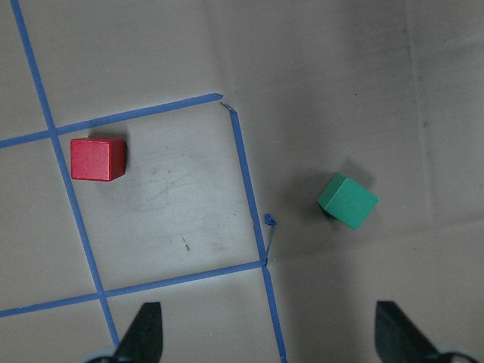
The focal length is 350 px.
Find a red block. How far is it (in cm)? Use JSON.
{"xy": [98, 159], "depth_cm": 42.1}
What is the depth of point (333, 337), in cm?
51.6
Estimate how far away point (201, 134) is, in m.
0.465
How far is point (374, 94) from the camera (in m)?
0.455
